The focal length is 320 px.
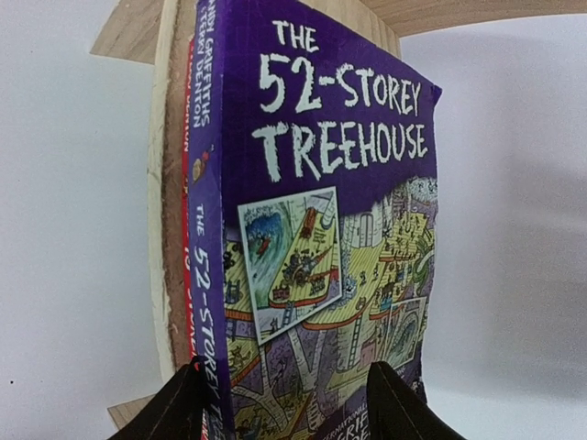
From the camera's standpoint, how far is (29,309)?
0.707 ft

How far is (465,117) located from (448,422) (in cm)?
40.5

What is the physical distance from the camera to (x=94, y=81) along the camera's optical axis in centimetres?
24.8

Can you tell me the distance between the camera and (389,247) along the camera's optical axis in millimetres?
123

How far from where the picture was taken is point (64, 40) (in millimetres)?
216

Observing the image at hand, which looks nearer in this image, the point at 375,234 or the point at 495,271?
the point at 375,234

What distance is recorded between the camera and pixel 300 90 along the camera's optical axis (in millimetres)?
86

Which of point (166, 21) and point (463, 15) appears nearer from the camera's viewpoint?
point (166, 21)

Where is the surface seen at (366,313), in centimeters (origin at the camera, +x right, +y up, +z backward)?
(3.0, -3.5, -11.5)

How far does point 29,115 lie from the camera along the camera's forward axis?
20.6 cm

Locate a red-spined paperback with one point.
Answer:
(186,165)

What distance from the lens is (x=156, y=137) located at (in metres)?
0.102

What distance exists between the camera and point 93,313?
0.263 meters

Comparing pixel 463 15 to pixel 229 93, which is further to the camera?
pixel 463 15

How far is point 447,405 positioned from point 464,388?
0.040 m

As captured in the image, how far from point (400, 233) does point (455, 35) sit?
1.084ft

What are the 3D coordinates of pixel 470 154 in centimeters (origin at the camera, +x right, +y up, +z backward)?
(21.1, 7.6, -31.5)

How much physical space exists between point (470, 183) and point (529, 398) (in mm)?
281
